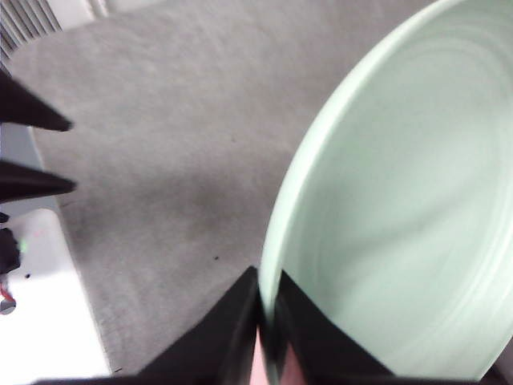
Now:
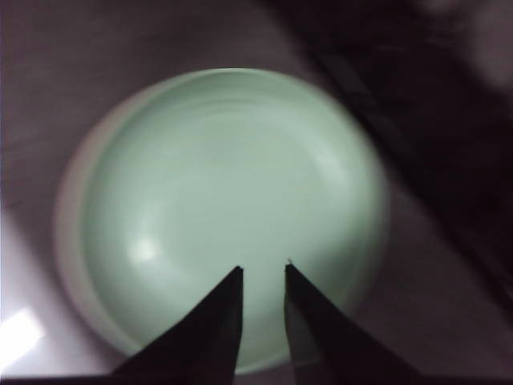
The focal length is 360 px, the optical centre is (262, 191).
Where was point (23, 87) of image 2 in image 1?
[134, 284]
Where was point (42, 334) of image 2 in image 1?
out of view
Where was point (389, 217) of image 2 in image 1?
out of view
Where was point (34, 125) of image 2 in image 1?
[135, 313]
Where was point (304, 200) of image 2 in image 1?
out of view
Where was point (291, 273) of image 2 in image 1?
on the gripper
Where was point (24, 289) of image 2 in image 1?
out of view
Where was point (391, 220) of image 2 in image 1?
out of view
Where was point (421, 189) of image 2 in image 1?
out of view
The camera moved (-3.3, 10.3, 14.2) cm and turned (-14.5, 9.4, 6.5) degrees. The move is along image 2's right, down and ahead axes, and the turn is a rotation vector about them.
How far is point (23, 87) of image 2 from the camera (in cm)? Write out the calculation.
Match in image 1: (134, 284)
Lens distortion: small
Without the rotation = (134, 284) rotated by (14.5, -9.4, -6.5) degrees = (76, 212)
Shift in y = 212 − 87 = 125 px
Pixels from centre = 212 − 191 = 21 px
Depth = (focal length × move down − pixels from centre × move ahead) ÷ shift = (360 × 10.3 − 21 × 14.2) ÷ 125 = (3708 − 298.2) ÷ 125 = 3409.8 ÷ 125 = 27.3 cm
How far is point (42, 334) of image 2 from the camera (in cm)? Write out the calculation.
Match in image 1: out of view, so can't triangulate
Estimated depth ≈ 24.2 cm
